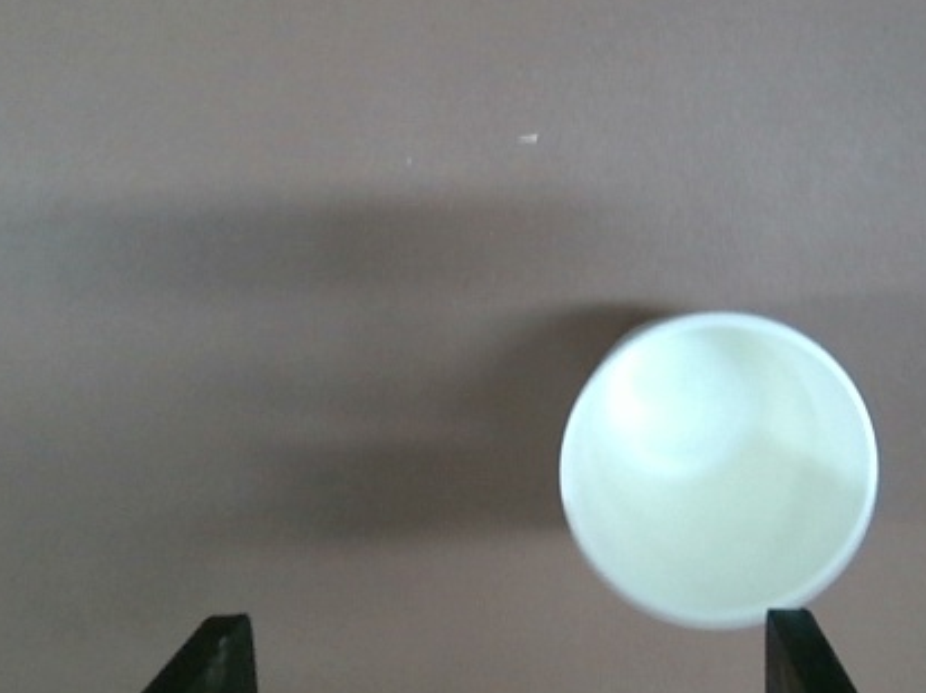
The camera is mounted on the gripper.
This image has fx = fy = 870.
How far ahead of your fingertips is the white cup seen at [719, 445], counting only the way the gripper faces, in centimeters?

Something like 11.7 centimeters.

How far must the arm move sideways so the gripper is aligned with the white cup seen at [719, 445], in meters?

Maybe 0.061 meters right.

